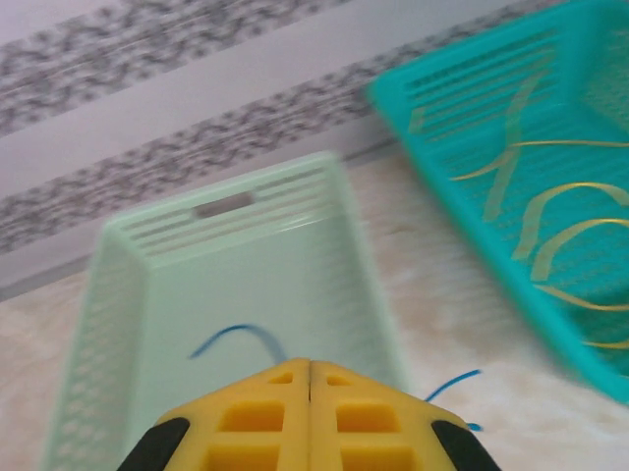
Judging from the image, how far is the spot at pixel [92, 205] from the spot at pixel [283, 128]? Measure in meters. 0.252
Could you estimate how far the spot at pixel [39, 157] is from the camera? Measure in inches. 16.2
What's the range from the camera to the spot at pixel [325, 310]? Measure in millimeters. 363
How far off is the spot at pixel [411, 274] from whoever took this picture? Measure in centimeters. 36.7
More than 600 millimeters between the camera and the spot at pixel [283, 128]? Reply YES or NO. NO
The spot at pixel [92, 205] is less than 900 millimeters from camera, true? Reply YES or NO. YES
